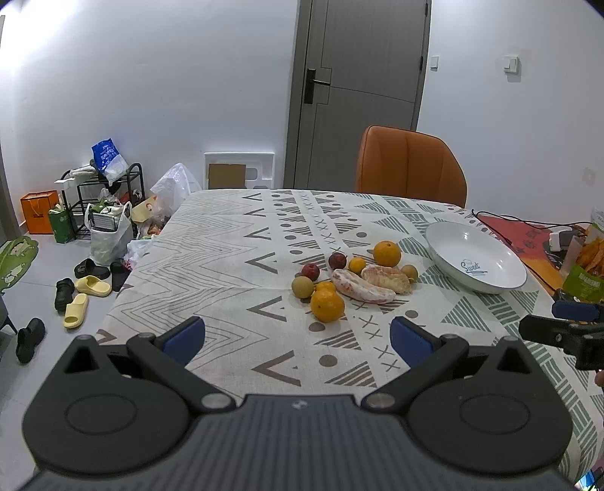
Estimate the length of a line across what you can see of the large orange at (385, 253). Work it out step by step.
Real size ≈ 4.3 cm
Endpoints: (373, 252), (401, 255)
Size in the image = √((401 - 373)² + (255 - 252)²) = 28 px
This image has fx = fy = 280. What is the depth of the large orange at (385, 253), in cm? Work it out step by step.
Depth = focal length · real size / size in the image = 280 · 4.3 / 28 = 43.0 cm
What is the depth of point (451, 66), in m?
1.203
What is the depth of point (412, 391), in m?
0.062
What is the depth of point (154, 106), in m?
1.447
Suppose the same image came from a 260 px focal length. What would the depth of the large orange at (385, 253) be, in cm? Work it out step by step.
Depth = focal length · real size / size in the image = 260 · 4.3 / 28 = 39.9 cm
